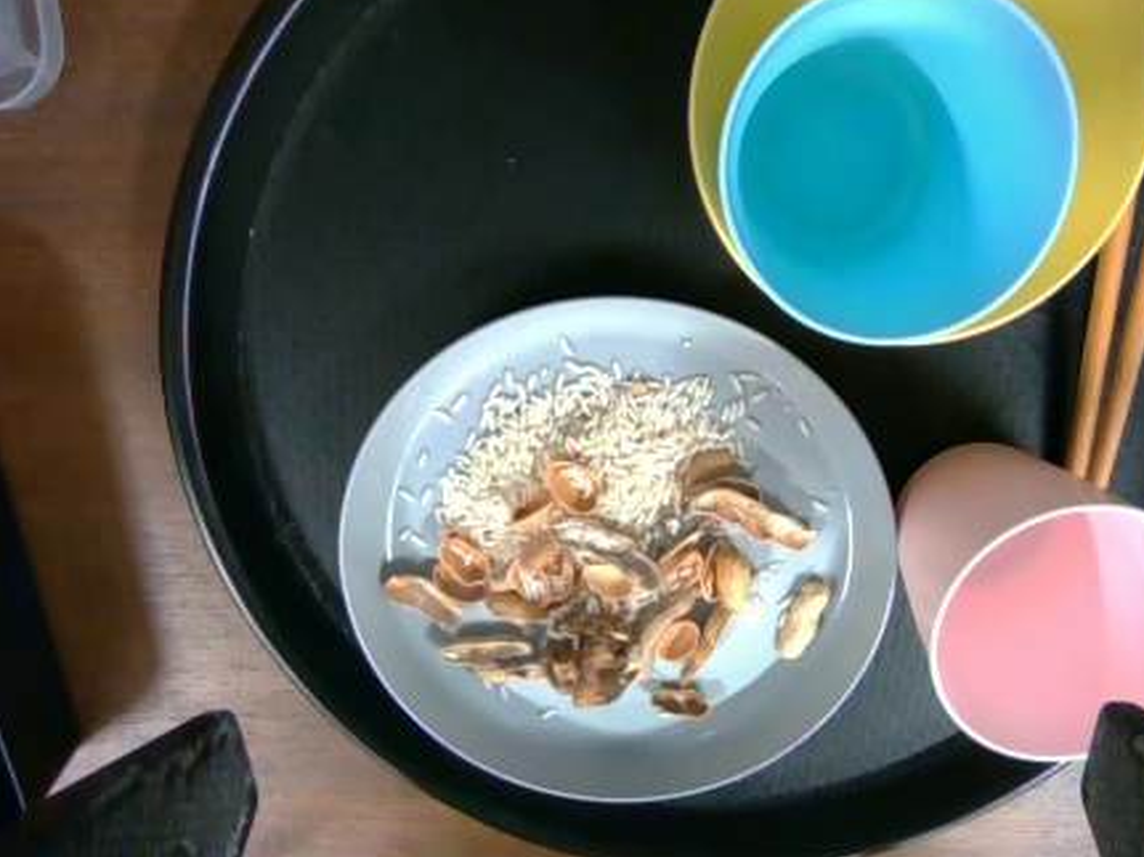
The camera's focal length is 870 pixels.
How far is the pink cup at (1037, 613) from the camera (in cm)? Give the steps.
Real span ≈ 7.7 cm
Opposite edges: (976, 737), (1101, 488)
Span in the image = √((1101 - 976)² + (737 - 488)²) = 279 px
Depth = focal length · real span / span in the image = 870 · 7.7 / 279 = 24.0 cm
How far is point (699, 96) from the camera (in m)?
0.217
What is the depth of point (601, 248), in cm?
27.6
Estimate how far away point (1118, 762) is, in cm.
8.9
